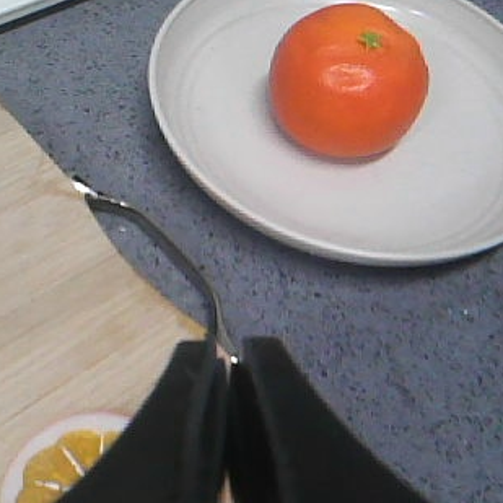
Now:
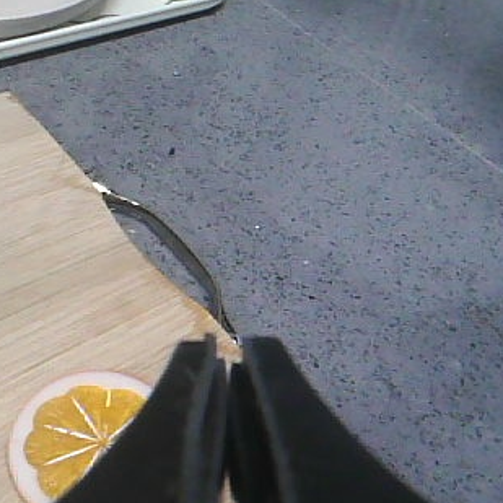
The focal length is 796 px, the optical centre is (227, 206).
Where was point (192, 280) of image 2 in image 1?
[189, 285]
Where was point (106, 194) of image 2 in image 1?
[90, 196]
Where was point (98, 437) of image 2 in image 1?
hidden
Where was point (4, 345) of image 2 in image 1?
out of view
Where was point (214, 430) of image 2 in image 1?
on the gripper
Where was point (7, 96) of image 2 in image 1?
out of view
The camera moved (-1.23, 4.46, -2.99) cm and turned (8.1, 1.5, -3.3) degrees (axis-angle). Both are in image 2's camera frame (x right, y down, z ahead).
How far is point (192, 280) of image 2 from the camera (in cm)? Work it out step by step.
In image 1: (189, 285)
Lens distortion: small
Corrected for the turn = (189, 285) rotated by (-8.1, -1.5, 3.3) degrees = (159, 398)
Parallax in y = 398 - 280 = 118 px
Pixels from centre = 398 - 206 = 192 px
Depth = (focal length × move down - pixels from centre × move ahead) / parallax = (796 × 4.46 - 192 × (-2.99)) / 118 = (3550.16 - (-574.08)) / 118 = 4124.24 / 118 = 35.0 cm
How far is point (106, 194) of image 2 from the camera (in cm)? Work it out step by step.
In image 1: (90, 196)
Lens distortion: small
Corrected for the turn = (90, 196) rotated by (-8.1, -1.5, 3.3) degrees = (65, 301)
Parallax in y = 301 - 194 = 107 px
Pixels from centre = 301 - 206 = 95 px
Depth = (focal length × move down - pixels from centre × move ahead) / parallax = (796 × 4.46 - 95 × (-2.99)) / 107 = (3550.16 - (-284.05)) / 107 = 3834.21 / 107 = 35.8 cm
